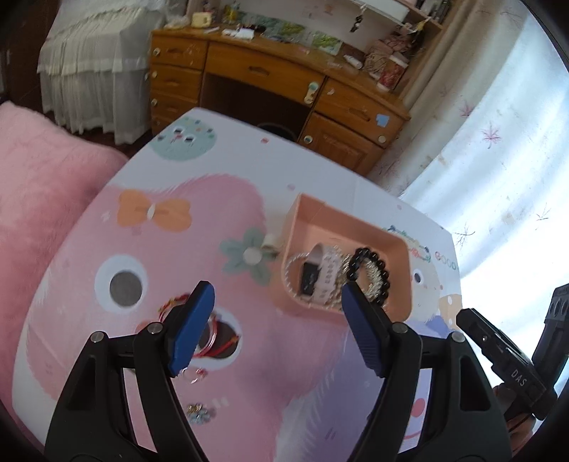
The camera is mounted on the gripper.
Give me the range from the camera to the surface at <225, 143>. It's about 34.5 cm away.
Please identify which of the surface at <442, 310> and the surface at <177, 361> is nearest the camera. The surface at <177, 361>.
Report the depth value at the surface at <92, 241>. 19.3 cm, roughly.
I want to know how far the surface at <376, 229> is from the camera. 27.7 cm or so.
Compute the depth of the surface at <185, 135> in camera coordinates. 33.0 cm.
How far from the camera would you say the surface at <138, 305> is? Estimated at 18.1 cm.
